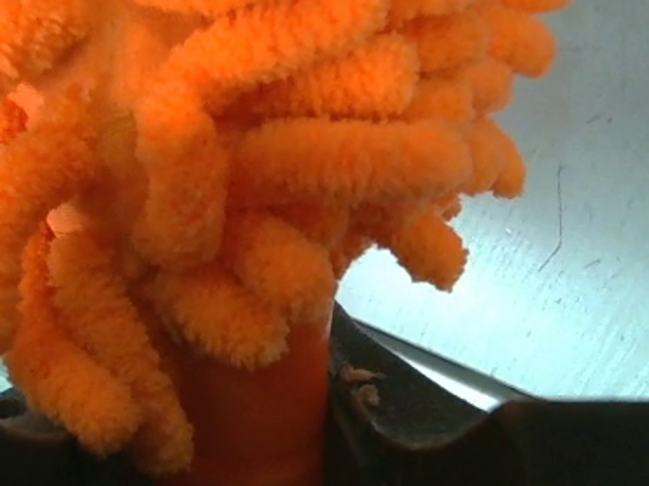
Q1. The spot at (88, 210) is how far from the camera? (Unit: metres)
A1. 0.070 m

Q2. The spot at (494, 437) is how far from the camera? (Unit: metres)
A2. 0.037 m

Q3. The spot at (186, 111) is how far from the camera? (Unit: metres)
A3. 0.066 m

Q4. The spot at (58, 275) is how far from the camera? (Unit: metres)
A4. 0.068 m

